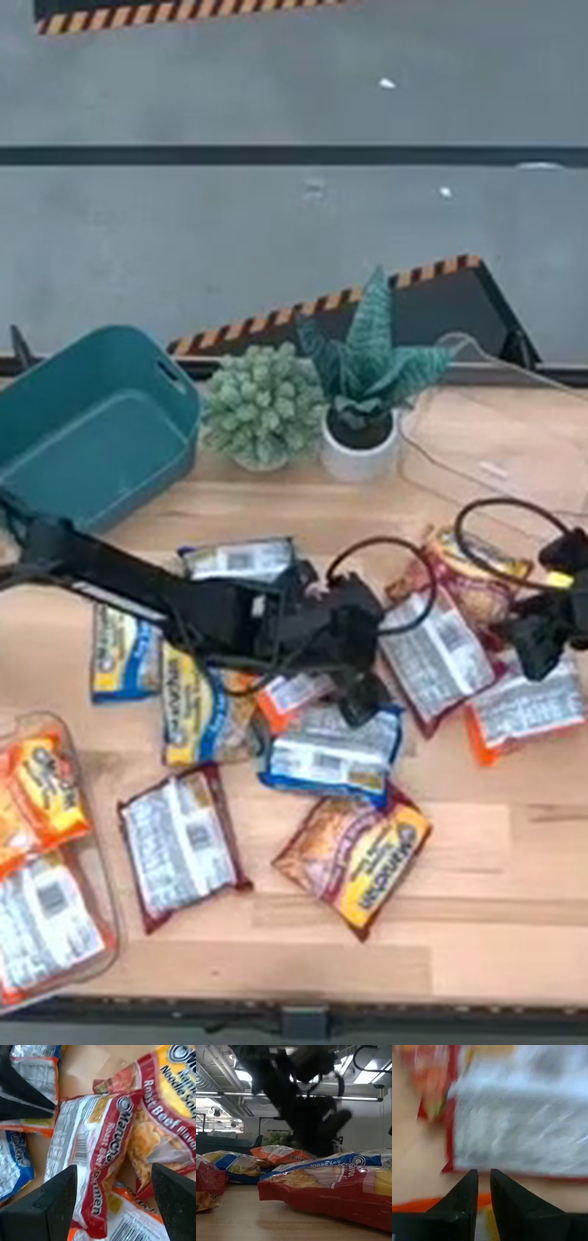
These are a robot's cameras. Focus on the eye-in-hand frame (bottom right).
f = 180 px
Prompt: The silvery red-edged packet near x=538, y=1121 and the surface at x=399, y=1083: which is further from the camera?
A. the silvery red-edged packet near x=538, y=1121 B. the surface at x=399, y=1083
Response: B.

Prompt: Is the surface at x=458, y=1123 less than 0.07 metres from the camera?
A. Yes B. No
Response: B.

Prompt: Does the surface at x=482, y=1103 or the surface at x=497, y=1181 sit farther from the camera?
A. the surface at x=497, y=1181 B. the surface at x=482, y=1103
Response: B.

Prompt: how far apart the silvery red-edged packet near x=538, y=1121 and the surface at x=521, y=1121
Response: 0.012 metres

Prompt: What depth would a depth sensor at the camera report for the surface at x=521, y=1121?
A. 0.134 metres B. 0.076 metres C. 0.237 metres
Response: A.

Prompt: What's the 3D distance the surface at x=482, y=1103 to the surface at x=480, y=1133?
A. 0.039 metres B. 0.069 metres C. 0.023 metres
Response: C.

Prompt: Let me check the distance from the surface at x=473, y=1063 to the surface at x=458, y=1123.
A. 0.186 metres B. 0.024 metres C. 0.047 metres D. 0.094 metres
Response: C.

